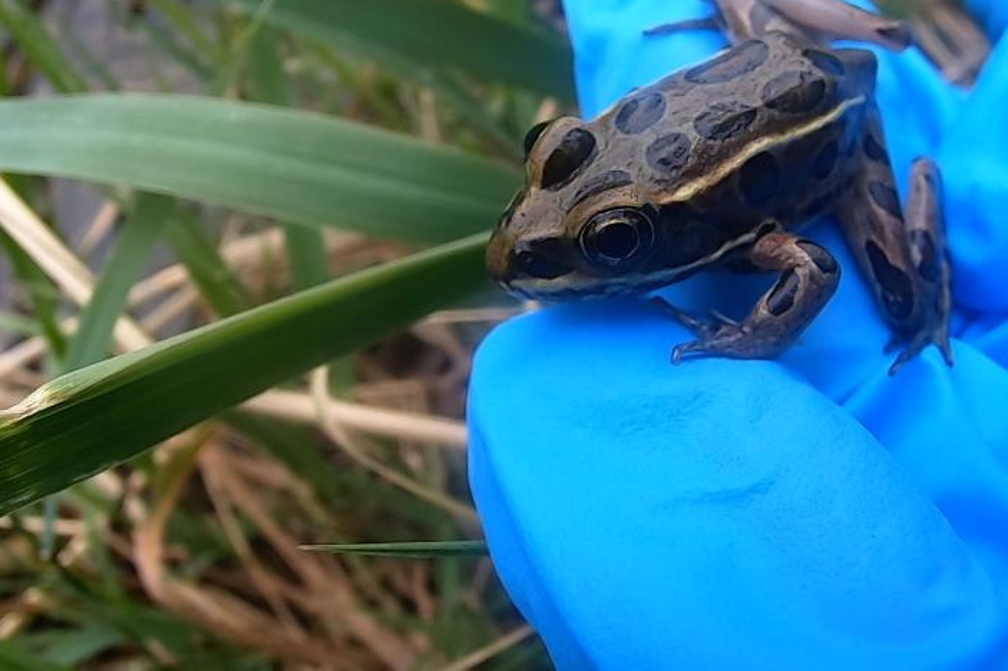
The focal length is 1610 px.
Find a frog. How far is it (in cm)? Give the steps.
Location: (740, 182)
Endpoints: (504, 212), (934, 161)
Size in pixels = √((934 − 504)² + (212 − 161)²) = 433 px
Real size ≈ 3.7 cm
Depth = focal length × real size / size in pixels = 1610 × 3.7 / 433 = 13.8 cm
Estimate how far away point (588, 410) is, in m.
0.12
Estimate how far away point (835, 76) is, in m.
0.14
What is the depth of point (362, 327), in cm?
13.1
